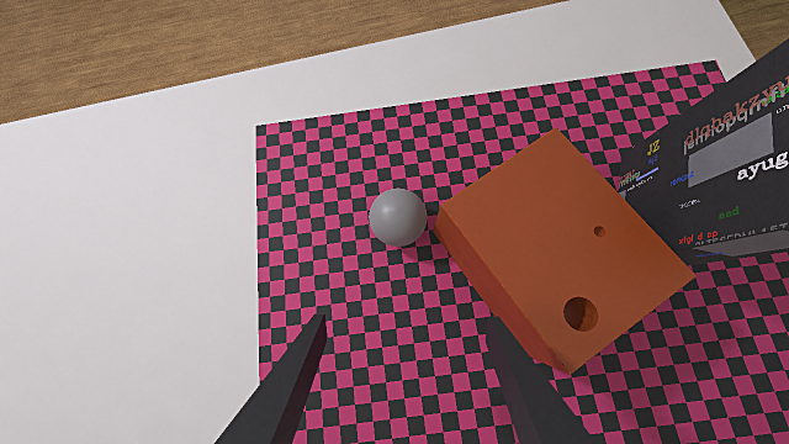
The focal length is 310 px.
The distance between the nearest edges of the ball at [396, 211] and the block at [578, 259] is 0.6 cm.
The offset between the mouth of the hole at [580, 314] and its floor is 1.5 cm.
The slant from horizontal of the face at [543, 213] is 0°.
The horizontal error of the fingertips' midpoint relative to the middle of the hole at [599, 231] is 10.9 cm.
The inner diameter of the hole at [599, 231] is 0.6 cm.
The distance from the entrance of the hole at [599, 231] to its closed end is 0.4 cm.
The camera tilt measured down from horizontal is 75°.
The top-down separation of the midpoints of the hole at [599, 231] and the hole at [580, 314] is 4.3 cm.
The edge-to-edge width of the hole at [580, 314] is 1.6 cm.
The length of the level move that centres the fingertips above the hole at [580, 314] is 8.4 cm.
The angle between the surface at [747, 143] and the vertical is 0°.
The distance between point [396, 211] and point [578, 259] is 10.2 cm.
